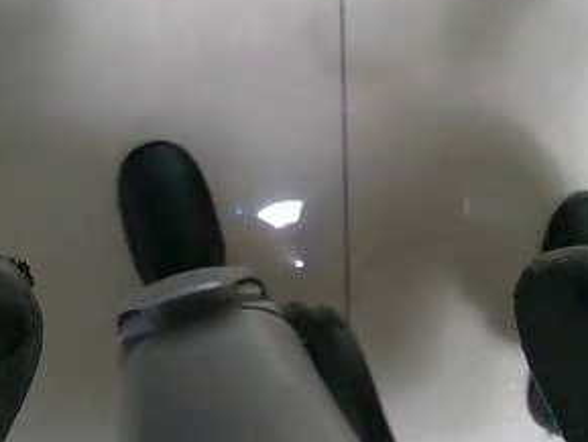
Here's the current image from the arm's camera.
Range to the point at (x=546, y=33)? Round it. It's 66cm away.
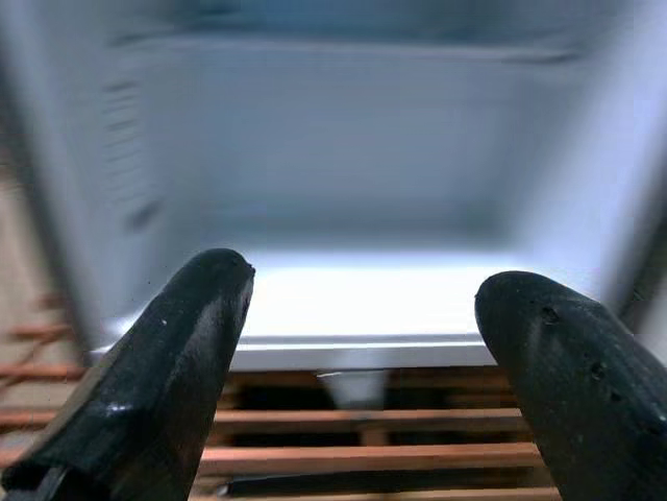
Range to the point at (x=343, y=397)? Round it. It's 33cm away.
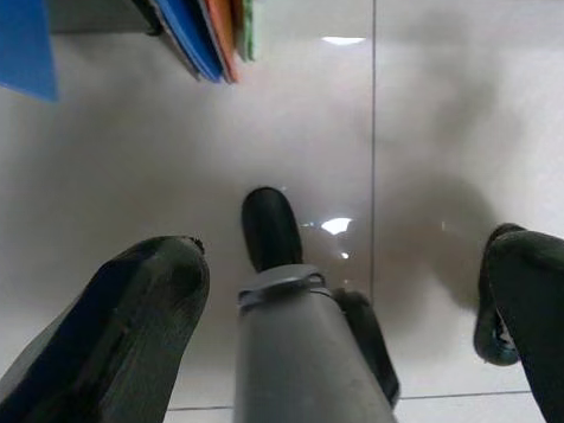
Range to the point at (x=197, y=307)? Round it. It's 10cm away.
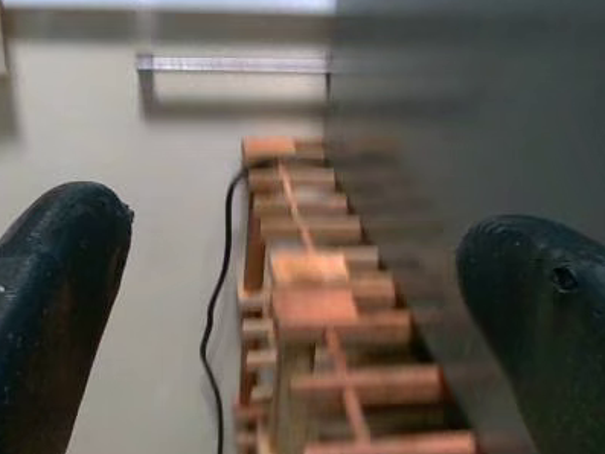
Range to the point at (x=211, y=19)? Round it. It's 54cm away.
